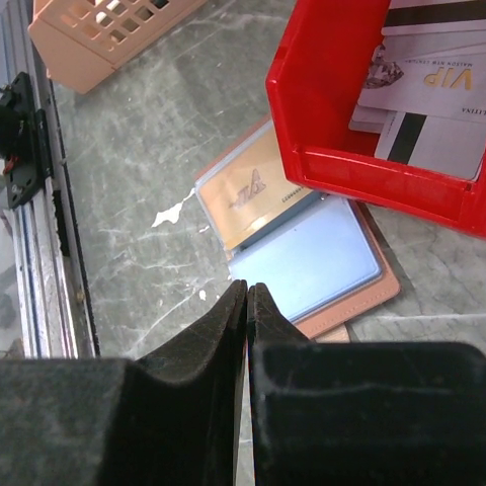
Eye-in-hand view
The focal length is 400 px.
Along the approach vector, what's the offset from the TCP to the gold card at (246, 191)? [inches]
4.8 in
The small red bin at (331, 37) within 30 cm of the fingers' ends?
Yep
